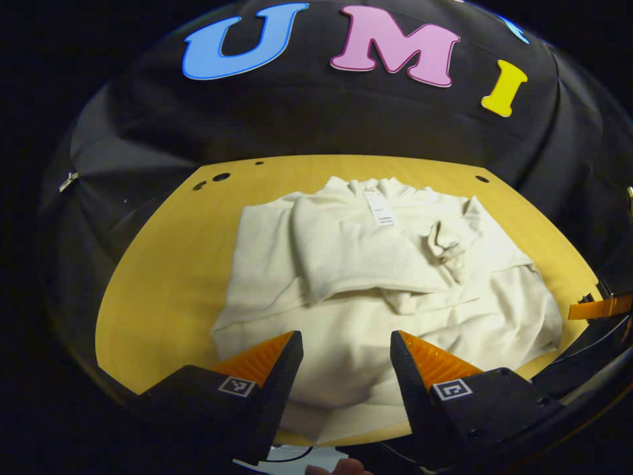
Between the white paper tag at (381, 209) and the broad flat panel at (351, 254), the one that lies farther from the camera is the white paper tag.
A straight line from the broad flat panel at (351, 254) to the white paper tag at (381, 209) would be 17.7 cm long.
From the look of it, the spot at pixel (263, 268) is 26.6 cm from the camera.
Along the optical axis, the light yellow wooden tabletop at (173, 264) is offset behind the cream-white long-sleeved knit garment at (384, 277) by 9.7 cm.
Comparing the spot at pixel (198, 272) with the spot at pixel (211, 204), the nearer to the camera is the spot at pixel (198, 272).
The spot at pixel (343, 105) lies at roughly 48.3 cm from the camera.
The distance between the lens and the spot at pixel (467, 297) is 20.7 cm.
The photo places the spot at pixel (204, 165) at a depth of 65.2 cm.
